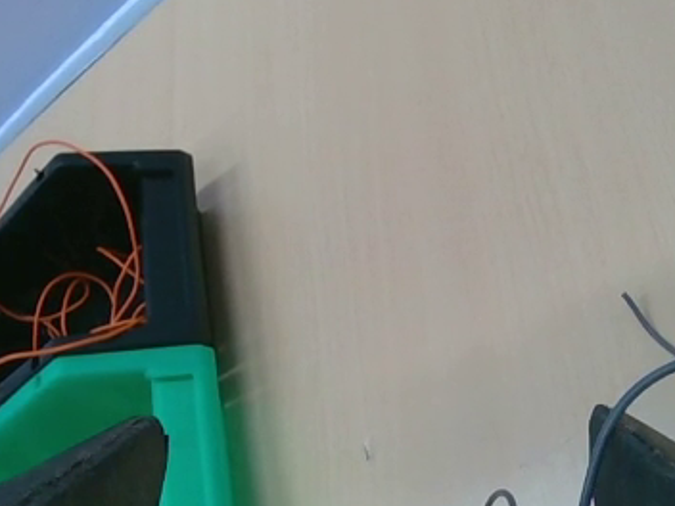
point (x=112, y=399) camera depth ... 34.8 centimeters
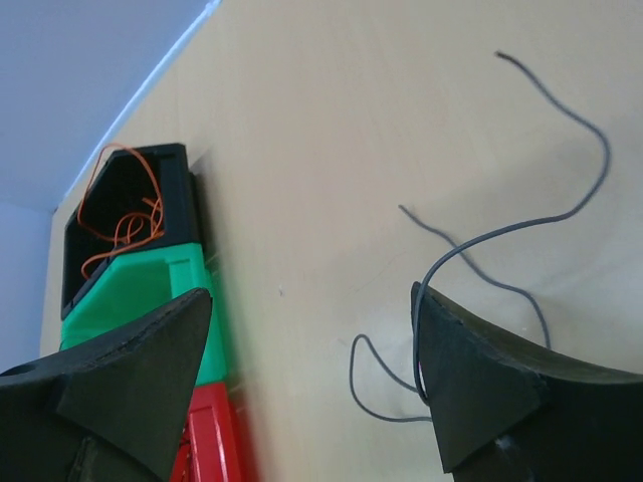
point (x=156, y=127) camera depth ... 51.8 centimeters
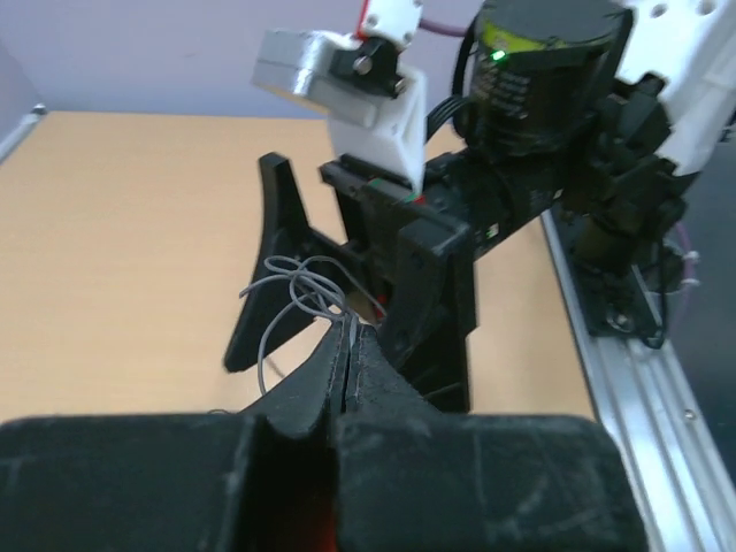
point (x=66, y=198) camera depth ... 54.9 centimeters
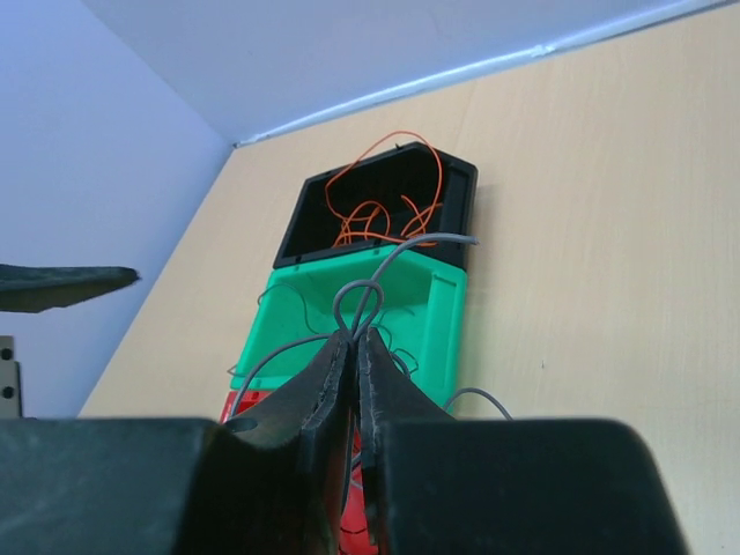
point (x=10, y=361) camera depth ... 23.5 centimeters
